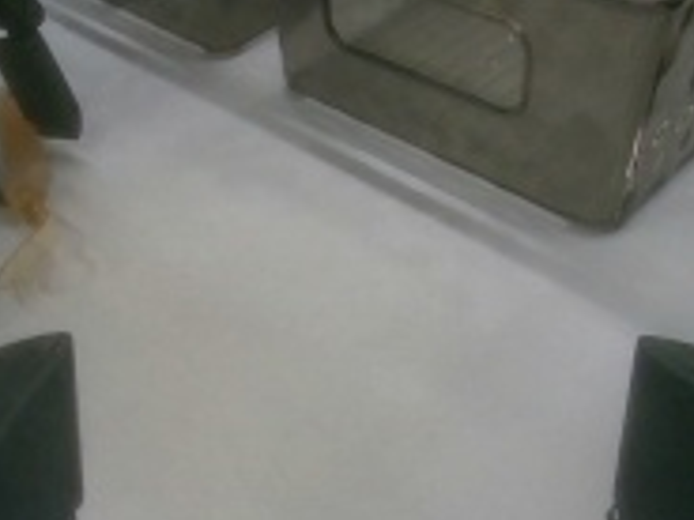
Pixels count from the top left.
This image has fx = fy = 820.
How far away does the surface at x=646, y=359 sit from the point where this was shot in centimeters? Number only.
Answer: 9.5
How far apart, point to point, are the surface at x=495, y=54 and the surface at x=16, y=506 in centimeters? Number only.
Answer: 21.1
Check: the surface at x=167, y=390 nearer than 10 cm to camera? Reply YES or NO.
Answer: NO
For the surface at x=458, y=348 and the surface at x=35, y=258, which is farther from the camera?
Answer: surface at x=35, y=258
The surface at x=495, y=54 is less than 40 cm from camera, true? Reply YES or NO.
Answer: YES
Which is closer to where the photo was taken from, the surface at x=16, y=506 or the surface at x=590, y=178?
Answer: surface at x=16, y=506
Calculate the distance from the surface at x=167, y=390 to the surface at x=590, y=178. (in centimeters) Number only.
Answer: 14.0
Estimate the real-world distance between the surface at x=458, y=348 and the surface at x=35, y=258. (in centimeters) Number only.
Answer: 14.7
